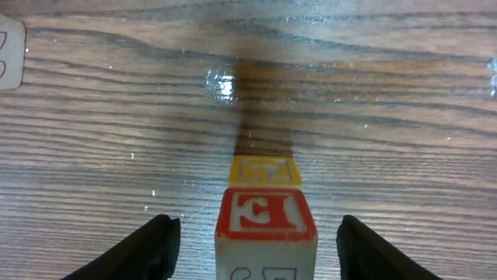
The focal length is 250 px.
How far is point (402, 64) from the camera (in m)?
0.111
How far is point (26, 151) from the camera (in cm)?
12.8
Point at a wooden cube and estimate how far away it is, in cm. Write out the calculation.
Pixel: (266, 232)
Opposite edges: (215, 233), (316, 233)
Size in pixels = 316 − 215 = 101 px
True size ≈ 2.9 cm
Depth = focal length × true size ÷ size in pixels = 250 × 2.9 ÷ 101 = 7.2 cm
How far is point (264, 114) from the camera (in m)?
0.120
